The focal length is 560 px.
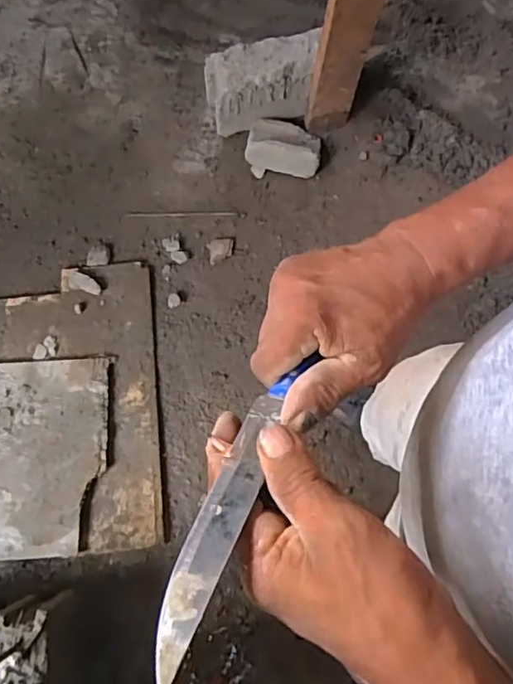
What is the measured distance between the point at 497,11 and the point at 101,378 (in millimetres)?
1642

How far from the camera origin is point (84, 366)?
1.28 metres

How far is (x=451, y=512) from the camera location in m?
0.34

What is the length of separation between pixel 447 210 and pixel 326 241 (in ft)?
3.67

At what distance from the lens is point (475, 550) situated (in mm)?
320

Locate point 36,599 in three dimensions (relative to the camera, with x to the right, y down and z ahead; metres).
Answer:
(-0.422, 0.482, 1.127)

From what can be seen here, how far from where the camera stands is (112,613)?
1161mm

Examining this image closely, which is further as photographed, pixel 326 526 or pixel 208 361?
pixel 208 361

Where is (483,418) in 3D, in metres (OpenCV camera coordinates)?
(0.122, 0.039, 0.317)

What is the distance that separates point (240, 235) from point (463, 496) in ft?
3.81

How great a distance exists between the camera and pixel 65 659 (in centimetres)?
110.5

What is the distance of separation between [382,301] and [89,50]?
1.57m

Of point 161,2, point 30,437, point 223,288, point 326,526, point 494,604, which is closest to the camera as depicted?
point 326,526

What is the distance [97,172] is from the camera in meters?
1.45

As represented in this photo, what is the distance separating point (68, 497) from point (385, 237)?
3.434 feet

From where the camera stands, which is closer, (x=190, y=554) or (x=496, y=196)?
(x=190, y=554)

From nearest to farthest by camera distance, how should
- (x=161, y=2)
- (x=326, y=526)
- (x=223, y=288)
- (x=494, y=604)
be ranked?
(x=326, y=526) < (x=494, y=604) < (x=223, y=288) < (x=161, y=2)

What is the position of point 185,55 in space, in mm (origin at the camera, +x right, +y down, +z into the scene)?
(-210, -848, 1552)

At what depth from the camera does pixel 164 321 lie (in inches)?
52.71

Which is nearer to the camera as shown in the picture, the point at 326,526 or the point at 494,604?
the point at 326,526

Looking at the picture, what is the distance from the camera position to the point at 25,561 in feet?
3.89

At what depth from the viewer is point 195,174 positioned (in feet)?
4.77

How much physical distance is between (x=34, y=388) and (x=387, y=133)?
111.5 cm
